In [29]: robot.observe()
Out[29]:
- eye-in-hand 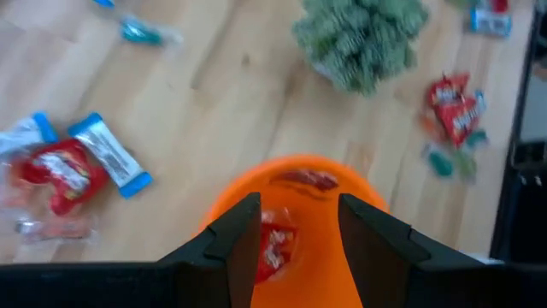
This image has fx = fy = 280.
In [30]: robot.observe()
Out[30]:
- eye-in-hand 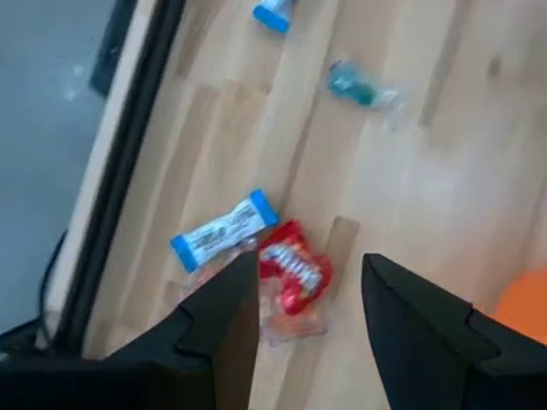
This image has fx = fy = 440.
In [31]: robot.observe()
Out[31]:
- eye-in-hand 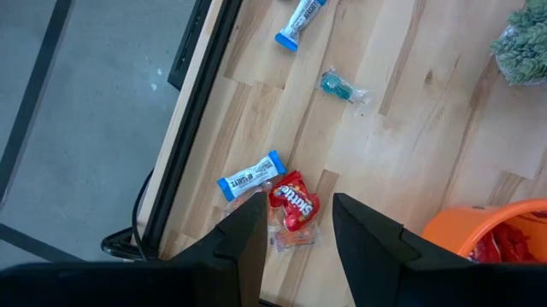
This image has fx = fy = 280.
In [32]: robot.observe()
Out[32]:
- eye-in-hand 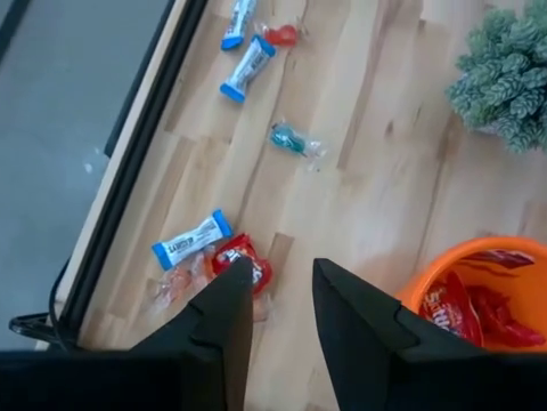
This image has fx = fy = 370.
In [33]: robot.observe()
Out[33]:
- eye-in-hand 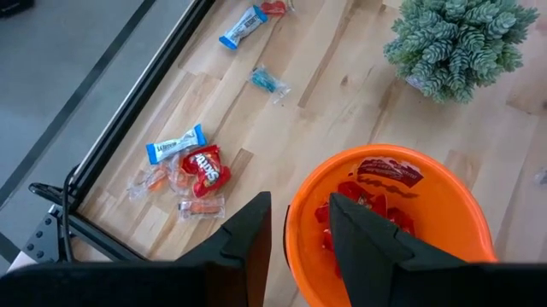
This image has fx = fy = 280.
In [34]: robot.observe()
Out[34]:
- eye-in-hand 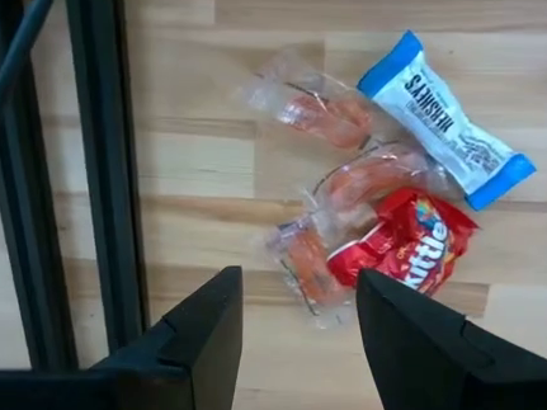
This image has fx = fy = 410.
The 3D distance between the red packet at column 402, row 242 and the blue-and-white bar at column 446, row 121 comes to 6.2 cm.
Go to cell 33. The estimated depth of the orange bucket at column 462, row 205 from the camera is 23.6 cm.
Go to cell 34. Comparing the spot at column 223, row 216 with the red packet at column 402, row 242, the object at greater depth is the spot at column 223, row 216.
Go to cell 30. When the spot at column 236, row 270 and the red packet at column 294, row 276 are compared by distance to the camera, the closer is the spot at column 236, row 270.
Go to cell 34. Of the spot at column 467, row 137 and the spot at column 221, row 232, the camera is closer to the spot at column 467, row 137.
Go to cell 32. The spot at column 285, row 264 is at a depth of 43.3 cm.
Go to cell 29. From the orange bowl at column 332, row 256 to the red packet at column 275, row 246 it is 6.5 cm.
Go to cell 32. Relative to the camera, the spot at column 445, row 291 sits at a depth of 39.2 cm.
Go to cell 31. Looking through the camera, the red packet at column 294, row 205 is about 35.6 cm away.
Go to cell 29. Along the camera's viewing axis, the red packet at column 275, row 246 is 31.6 cm out.
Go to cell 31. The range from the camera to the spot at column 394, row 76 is 37.3 cm.
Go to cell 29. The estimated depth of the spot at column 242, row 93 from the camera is 35.3 cm.
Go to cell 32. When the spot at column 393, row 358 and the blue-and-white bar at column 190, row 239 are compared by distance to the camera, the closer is the spot at column 393, row 358.
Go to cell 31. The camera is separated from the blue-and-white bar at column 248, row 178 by 37.3 cm.
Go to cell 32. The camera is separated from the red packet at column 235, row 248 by 41.5 cm.
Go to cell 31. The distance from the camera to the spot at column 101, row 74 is 127.7 cm.
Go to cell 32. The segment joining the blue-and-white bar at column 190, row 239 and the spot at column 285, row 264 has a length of 11.4 cm.
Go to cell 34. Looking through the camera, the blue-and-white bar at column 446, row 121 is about 19.6 cm away.
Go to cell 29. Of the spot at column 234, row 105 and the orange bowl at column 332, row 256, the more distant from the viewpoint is the spot at column 234, row 105.
